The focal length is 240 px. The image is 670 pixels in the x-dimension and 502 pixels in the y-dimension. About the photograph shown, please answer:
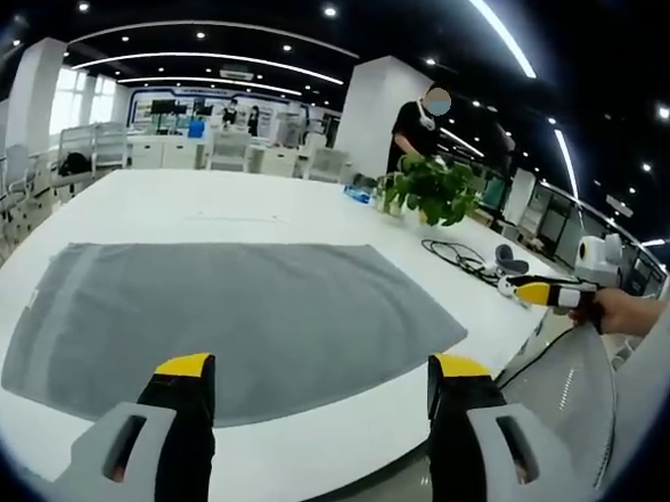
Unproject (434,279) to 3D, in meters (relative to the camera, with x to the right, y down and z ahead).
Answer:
(0.241, 0.069, 0.548)

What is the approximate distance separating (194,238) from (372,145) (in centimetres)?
329.5

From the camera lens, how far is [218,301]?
0.996 ft

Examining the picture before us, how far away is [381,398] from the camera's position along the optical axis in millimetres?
232

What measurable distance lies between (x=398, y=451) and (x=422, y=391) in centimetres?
9.3

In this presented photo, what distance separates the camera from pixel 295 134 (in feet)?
11.04

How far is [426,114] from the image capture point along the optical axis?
60.46 inches

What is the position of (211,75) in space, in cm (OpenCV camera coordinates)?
(-321.5, -457.6, 444.9)

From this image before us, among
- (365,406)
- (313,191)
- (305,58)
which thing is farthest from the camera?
(305,58)

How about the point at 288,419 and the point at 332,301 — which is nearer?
the point at 288,419

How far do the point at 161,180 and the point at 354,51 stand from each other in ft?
13.49

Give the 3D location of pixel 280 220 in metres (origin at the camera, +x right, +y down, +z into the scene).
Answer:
(-0.145, -0.082, 0.632)

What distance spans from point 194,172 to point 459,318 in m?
1.12

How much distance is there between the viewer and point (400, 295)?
1.460ft

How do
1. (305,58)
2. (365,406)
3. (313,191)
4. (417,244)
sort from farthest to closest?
(305,58), (313,191), (417,244), (365,406)

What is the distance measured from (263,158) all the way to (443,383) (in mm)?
2923

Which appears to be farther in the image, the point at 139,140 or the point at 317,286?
the point at 139,140

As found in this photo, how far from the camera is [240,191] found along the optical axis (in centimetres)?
79.4

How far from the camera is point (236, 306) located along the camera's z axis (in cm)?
30.5

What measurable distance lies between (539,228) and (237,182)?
6417mm

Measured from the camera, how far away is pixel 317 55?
143.25 inches

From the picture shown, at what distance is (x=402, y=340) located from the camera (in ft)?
1.08

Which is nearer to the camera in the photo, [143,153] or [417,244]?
[417,244]
